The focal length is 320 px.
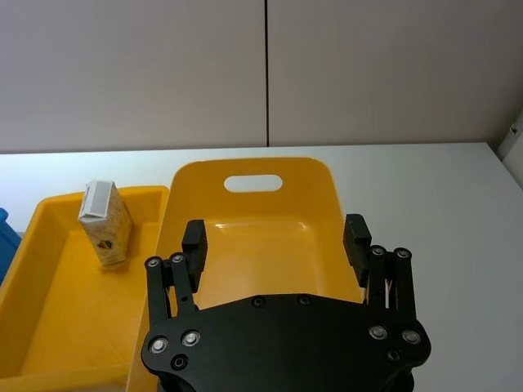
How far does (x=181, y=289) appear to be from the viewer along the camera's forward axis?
0.145 metres

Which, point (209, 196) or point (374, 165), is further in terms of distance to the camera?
point (374, 165)

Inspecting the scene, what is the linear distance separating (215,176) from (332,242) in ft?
0.588

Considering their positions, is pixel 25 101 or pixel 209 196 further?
pixel 25 101

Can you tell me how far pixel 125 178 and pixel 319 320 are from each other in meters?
0.551

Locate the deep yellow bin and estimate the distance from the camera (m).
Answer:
[246, 213], 0.503 m

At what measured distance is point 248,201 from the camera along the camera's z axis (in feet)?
1.598

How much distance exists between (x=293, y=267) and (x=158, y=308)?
0.345 meters

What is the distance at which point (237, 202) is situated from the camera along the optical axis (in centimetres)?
48.7

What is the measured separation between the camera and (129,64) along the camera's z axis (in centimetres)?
50.6

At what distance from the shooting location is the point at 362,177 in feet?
1.965

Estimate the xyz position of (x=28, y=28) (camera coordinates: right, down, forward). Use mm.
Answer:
(-342, -243, 466)

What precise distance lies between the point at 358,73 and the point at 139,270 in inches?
17.71

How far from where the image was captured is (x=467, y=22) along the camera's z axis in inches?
17.58

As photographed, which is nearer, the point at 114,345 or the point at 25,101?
the point at 114,345

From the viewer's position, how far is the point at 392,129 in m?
0.599

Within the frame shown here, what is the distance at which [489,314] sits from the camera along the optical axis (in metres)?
0.430

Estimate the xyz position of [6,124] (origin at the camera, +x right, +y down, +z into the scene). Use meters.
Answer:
(-0.480, -0.132, 0.595)
